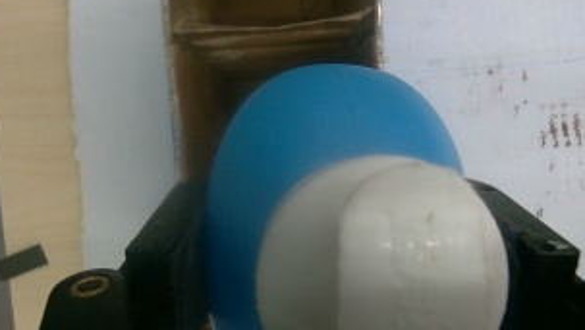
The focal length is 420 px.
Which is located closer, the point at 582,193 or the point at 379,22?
the point at 379,22

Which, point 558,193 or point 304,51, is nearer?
point 304,51

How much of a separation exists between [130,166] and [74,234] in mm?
87

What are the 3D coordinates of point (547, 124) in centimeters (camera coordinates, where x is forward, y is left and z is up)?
(38.1, -23.1, 3.7)

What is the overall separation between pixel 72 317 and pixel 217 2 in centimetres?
32.8

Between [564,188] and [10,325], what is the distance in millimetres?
1237

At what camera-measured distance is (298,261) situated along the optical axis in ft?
0.20

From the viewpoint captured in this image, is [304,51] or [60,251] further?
[60,251]

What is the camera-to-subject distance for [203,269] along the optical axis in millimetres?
85

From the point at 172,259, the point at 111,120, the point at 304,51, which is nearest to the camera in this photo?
the point at 172,259

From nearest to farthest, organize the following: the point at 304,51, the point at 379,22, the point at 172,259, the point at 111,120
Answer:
the point at 172,259 → the point at 379,22 → the point at 304,51 → the point at 111,120

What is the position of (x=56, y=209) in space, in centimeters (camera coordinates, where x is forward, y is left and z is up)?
(38.7, 22.0, -4.2)

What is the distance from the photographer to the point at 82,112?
0.37 metres

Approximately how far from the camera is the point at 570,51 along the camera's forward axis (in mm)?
379

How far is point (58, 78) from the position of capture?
380 millimetres

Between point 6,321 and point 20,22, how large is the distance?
3.206ft

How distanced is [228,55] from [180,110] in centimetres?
7.6

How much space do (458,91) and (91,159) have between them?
33.5cm

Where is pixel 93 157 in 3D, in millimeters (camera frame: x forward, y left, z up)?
(376, 179, 7)

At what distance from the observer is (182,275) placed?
0.244ft

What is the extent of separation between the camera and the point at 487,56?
0.38 metres

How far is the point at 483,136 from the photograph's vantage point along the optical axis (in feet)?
1.24

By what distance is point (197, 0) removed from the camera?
26.7cm
